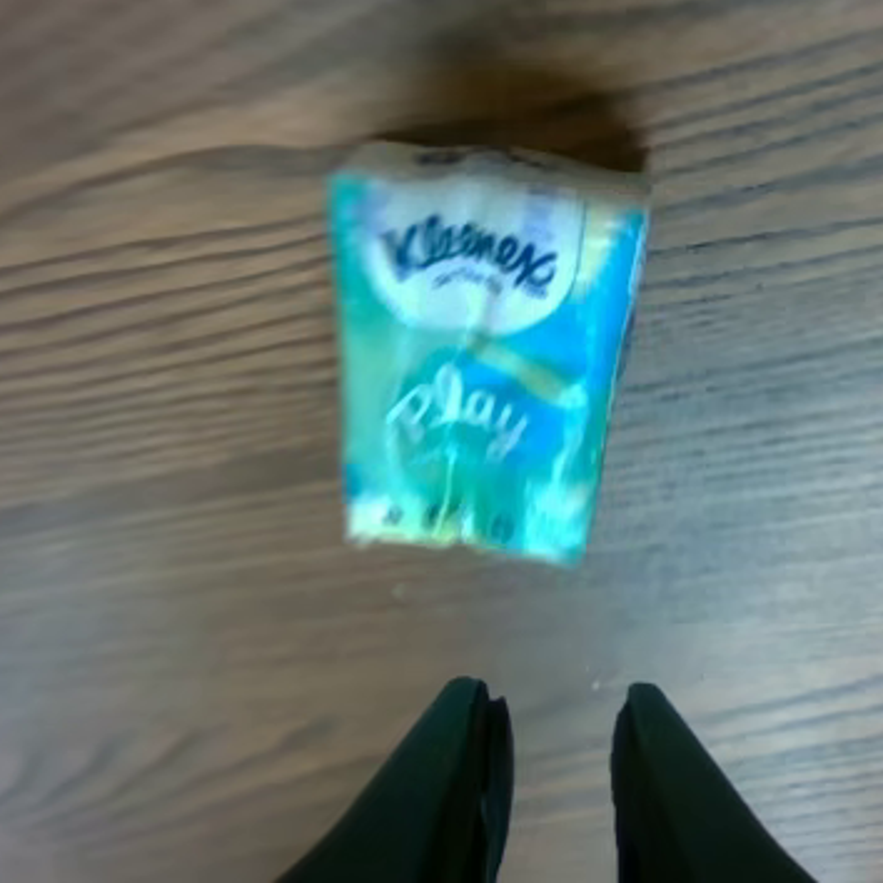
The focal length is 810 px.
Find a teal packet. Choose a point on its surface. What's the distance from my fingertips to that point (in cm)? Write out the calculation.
Where the fingertips would meet: at (539, 723), depth ≈ 9.5 cm
Teal packet: at (487, 238), depth ≈ 12.9 cm
Ahead = object depth - fingertip depth = 12.9 - 9.5 = 3.4 cm
Right of the fingertips ≈ -0.9 cm
Down from the fingertips ≈ -6.5 cm
Distance = √(ahead² + right² + down²) = √(3.4² + (-0.9)² + (-6.5)²) = 7.4 cm
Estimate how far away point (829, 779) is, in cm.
23.0
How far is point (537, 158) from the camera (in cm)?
13.6
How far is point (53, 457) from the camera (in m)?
0.200
